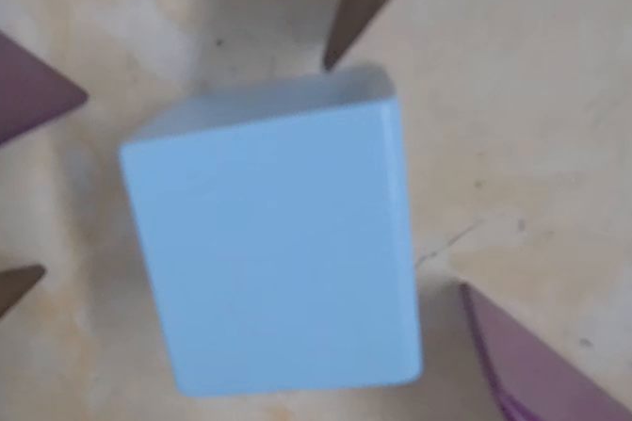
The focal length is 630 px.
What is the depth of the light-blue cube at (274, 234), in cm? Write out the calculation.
Real span: about 2.8 cm
Edge pixels: (141, 246), (409, 222)
Span in the image = sqrt((409 - 141)^2 + (246 - 222)^2) = 269 px
Depth = focal length * real span / span in the image = 630 * 2.8 / 269 = 6.6 cm
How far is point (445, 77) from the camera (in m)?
0.09
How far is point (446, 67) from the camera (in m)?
0.08
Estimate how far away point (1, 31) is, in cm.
9.0
